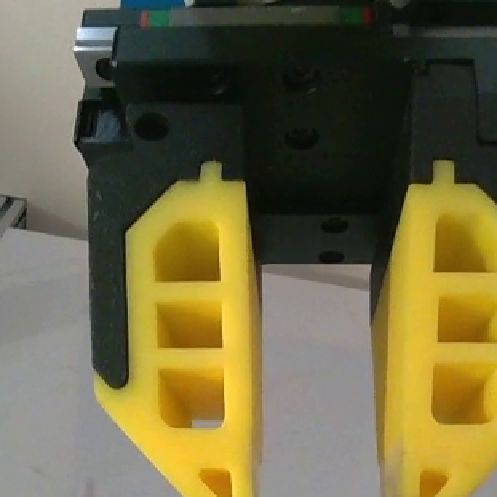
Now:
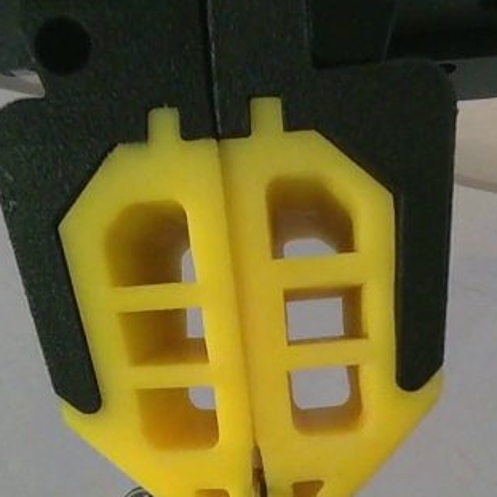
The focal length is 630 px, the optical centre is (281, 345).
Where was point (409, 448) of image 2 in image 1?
out of view
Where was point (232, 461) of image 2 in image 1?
moved
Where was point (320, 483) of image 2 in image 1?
moved
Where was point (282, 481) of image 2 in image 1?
moved
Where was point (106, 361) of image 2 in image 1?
moved
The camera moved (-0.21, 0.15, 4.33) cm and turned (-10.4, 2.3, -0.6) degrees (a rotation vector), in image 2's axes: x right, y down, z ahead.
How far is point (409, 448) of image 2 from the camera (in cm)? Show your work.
Match in image 1: out of view, so can't triangulate
Estimated depth ≈ 37.2 cm
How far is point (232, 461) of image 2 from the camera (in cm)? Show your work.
Match in image 1: it moved, so can't triangulate
Estimated depth ≈ 8.5 cm
